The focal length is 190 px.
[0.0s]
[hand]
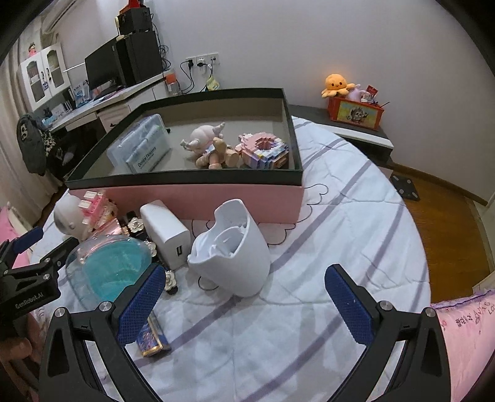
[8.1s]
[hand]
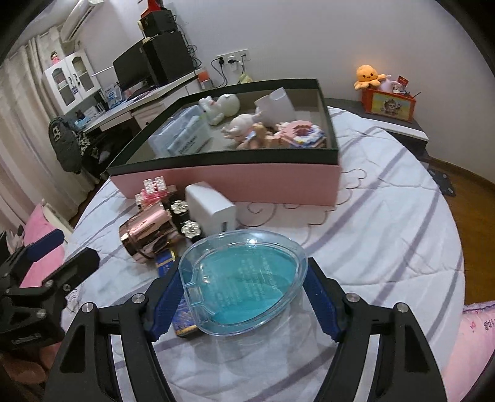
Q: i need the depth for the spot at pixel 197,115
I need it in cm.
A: Its depth is about 25.0 centimetres.
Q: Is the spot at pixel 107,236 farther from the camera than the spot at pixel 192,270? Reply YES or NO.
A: YES
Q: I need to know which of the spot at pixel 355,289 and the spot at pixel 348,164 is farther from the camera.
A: My answer is the spot at pixel 348,164.
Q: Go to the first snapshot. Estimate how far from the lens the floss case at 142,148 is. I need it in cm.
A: Looks like 21.2 centimetres.
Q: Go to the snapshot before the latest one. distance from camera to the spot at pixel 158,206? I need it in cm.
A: I'd estimate 15.4 centimetres.
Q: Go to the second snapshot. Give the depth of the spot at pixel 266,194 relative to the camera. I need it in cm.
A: Around 17.5 centimetres.
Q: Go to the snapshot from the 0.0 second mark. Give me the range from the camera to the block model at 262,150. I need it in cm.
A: Approximately 20.1 centimetres.
